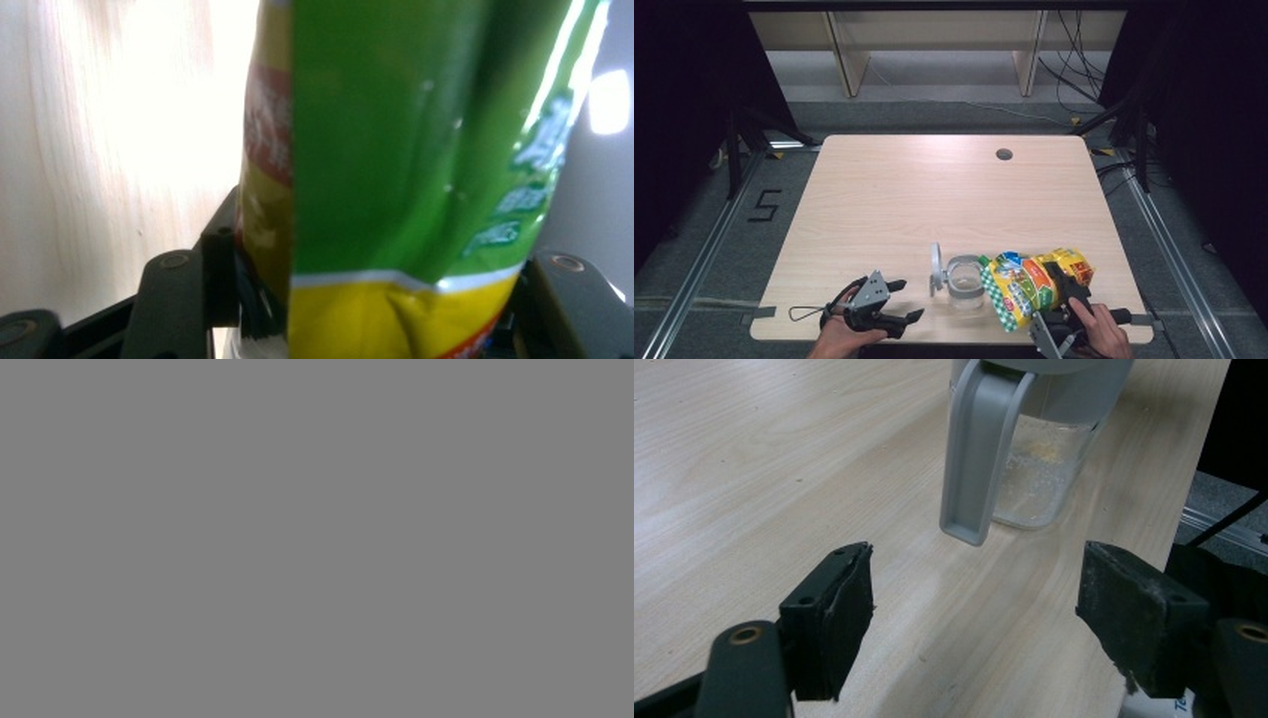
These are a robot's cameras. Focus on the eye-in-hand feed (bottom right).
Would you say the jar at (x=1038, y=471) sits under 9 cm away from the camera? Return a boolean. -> False
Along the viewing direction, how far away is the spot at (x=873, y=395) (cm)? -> Estimated at 26.9 cm.
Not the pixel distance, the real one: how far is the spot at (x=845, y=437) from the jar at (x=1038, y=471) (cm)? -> I get 14.5 cm.
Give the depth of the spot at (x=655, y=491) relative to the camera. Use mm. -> It's 187 mm away.
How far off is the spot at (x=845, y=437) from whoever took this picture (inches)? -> I'd say 9.1 in.
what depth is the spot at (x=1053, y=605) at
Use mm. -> The camera is 157 mm from the spot at (x=1053, y=605).
